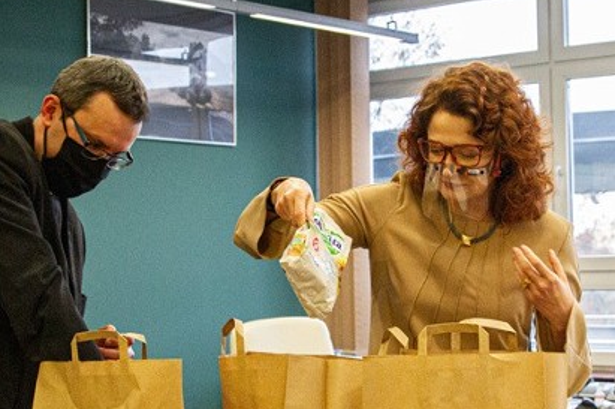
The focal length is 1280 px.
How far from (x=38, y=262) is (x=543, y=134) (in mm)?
894

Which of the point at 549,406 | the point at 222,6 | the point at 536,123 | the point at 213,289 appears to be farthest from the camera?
the point at 213,289

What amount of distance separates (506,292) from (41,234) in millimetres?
781

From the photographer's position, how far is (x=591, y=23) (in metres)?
6.67

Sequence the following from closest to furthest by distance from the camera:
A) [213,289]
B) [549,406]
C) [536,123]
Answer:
[549,406] < [536,123] < [213,289]

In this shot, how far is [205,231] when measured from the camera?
6.83 metres

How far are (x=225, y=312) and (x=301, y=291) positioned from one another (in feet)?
16.2

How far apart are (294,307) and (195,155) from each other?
1103mm

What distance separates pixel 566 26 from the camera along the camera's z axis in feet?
22.1

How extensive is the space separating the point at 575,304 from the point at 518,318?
6.5 inches

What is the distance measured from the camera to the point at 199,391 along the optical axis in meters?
6.75

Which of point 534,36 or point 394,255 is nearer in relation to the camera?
point 394,255

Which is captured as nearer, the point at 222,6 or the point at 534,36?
the point at 222,6

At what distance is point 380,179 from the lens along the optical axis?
744 centimetres

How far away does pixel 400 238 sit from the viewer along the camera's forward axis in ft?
7.39

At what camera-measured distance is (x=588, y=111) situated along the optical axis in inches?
264

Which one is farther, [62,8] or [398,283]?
[62,8]

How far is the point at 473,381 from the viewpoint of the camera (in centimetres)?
170

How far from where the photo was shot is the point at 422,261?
7.29ft

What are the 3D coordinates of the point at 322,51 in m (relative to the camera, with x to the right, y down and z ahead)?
(0.09, -0.87, 7.35)

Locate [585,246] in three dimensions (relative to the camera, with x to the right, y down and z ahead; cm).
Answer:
(147, 22, 667)

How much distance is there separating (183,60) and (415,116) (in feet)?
15.2

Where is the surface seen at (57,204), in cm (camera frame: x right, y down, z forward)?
(-44, 0, 229)
